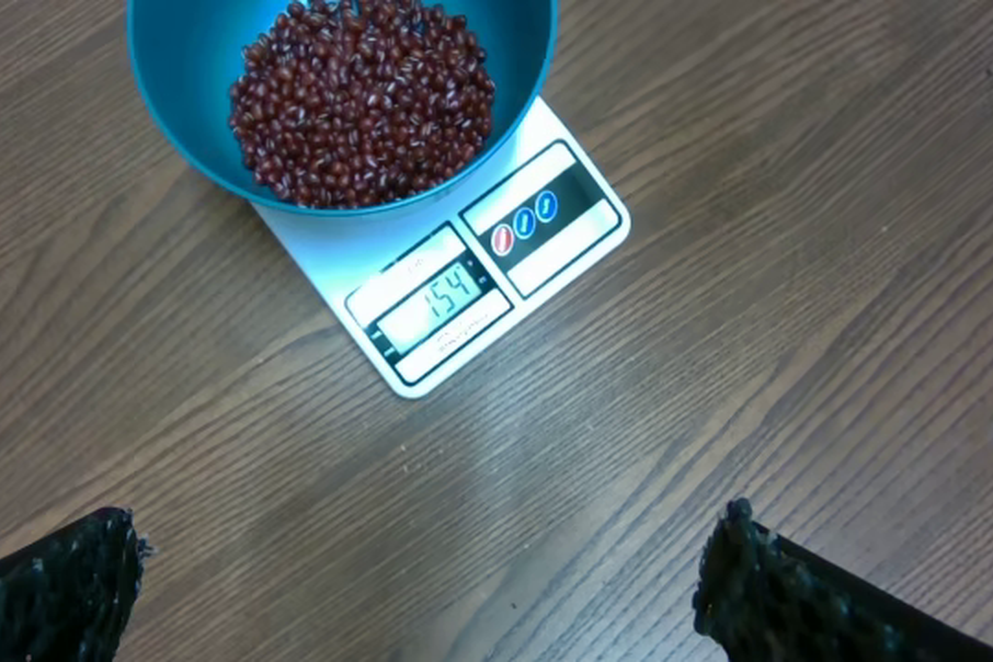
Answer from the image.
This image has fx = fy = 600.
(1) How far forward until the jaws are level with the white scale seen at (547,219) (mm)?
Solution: About 230 mm.
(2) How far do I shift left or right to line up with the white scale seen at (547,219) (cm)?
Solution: Right: 6.0 cm.
